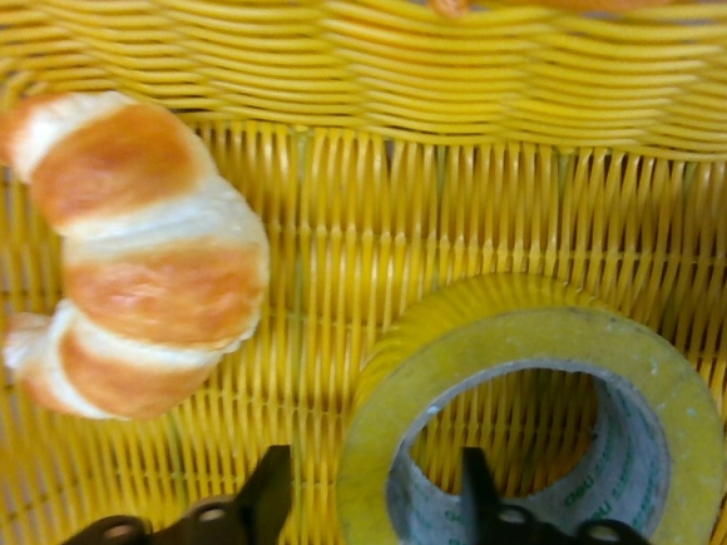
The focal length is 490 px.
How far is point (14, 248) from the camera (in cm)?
15.2
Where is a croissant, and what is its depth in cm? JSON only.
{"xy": [133, 252], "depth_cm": 12.3}
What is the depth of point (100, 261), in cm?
12.2
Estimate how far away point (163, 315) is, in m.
0.127
